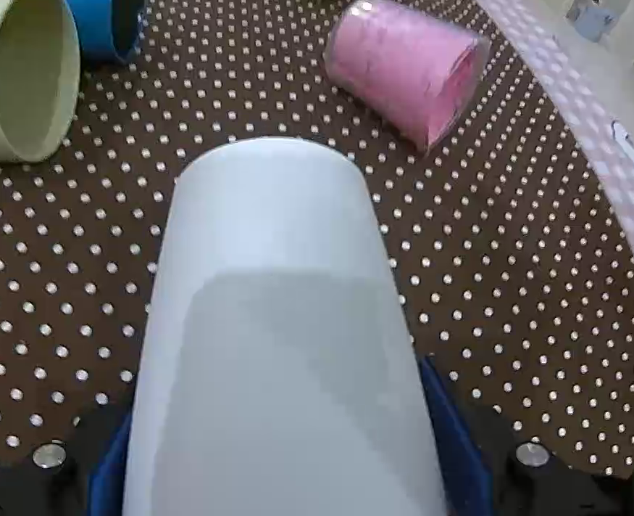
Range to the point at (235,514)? 2.5 in
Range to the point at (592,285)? 8.2 in
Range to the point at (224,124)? 8.2 in
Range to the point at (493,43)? 12.5 in
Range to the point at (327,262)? 3.7 in
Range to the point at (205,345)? 3.2 in
